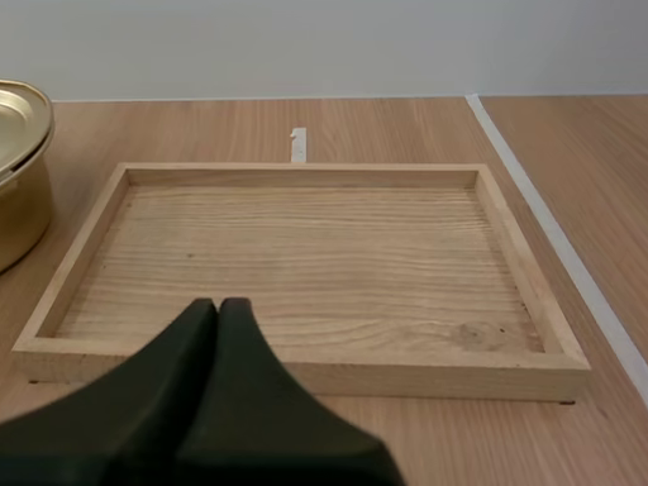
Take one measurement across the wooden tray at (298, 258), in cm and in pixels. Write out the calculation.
Actual size ≈ 26.0 cm
Edge pixels: (57, 269), (547, 284)
Apparent size = √((547 - 57)² + (284 - 269)²) = 490 px
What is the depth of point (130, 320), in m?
0.26
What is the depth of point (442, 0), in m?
0.42
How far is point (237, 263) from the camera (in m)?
0.29
